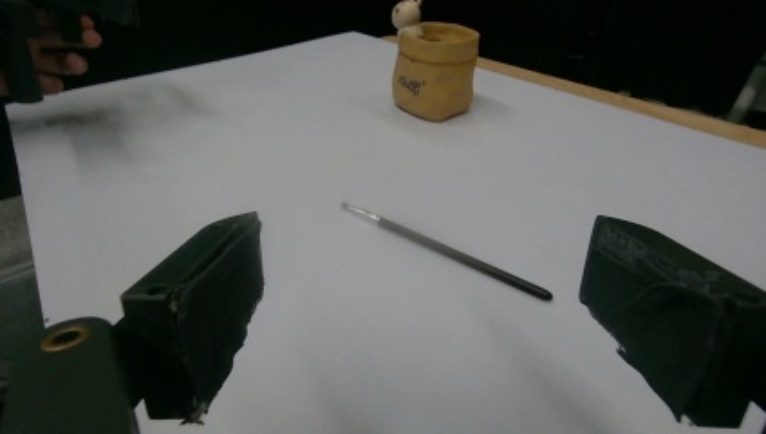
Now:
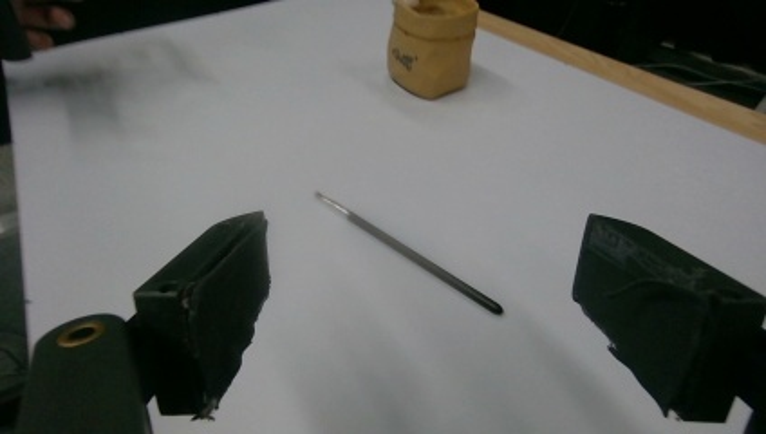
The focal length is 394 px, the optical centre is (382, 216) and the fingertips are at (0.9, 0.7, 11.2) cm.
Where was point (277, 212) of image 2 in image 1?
[297, 220]
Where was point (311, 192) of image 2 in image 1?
[336, 203]
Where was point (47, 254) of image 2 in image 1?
[62, 271]
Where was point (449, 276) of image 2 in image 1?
[489, 267]
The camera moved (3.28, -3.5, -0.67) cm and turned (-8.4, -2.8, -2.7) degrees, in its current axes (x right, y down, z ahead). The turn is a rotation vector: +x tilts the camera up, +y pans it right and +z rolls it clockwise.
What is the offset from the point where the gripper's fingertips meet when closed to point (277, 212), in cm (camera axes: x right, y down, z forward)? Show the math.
Match in image 1: (297, 220)
Lens distortion: small
Corrected for the turn = (297, 220) rotated by (8.4, 2.8, 2.7) degrees = (318, 159)
Disparity in y = 159 - 212 = -53 px
Pixels from centre = 159 - 216 = -57 px
Depth = (focal length × move down - pixels from centre × move ahead) / disparity = (394 × (-3.5) - (-57) × (-0.67)) / (-53) = (-1379 - 38.19) / (-53) = -1417.19 / (-53) = 26.7 cm
Right of the camera = (x - centre x) × depth / focal length = (277 - 382) × 26.7 / 394 = -7.1 cm
Down from the camera = (y - centre y) × depth / focal length = (212 - 216) × 26.7 / 394 = -0.3 cm
Offset = (right, down, depth) - fingertips = (-7.1, -0.3, 26.7) - (0.9, 0.7, 11.2) = (-8.0, -1.0, 15.5) cm
Between the fingers? no
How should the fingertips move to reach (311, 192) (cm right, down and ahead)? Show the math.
Match in image 1: (336, 203)
Lens distortion: small
Corrected for the turn = (336, 203) rotated by (8.4, 2.8, 2.7) degrees = (357, 143)
Disparity in y = 143 - 192 = -49 px
Pixels from centre = 143 - 216 = -73 px
Depth = (focal length × move down - pixels from centre × move ahead) / disparity = (394 × (-3.5) - (-73) × (-0.67)) / (-49) = (-1379 - 48.91) / (-49) = -1427.91 / (-49) = 29.1 cm
Right of the camera = (x - centre x) × depth / focal length = (311 - 382) × 29.1 / 394 = -5.2 cm
Down from the camera = (y - centre y) × depth / focal length = (192 - 216) × 29.1 / 394 = -1.8 cm
Offset = (right, down, depth) - fingertips = (-5.2, -1.8, 29.1) - (0.9, 0.7, 11.2) = (-6.1, -2.5, 17.9) cm
Between the fingers? no
